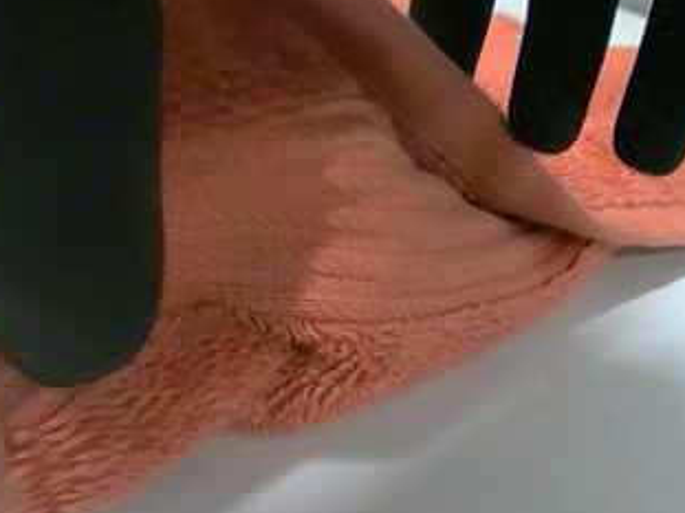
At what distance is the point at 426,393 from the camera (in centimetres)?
17.4

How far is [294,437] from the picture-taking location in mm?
159

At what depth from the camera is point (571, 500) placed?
0.511 ft

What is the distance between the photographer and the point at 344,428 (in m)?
0.164

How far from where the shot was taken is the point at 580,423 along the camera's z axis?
0.567 feet

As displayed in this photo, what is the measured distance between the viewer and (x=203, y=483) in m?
0.149

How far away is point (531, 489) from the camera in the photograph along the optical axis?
0.157m

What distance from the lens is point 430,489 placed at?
154mm

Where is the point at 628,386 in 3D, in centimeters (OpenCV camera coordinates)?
(6.3, 2.9, 18.5)

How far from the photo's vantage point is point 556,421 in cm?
17.2
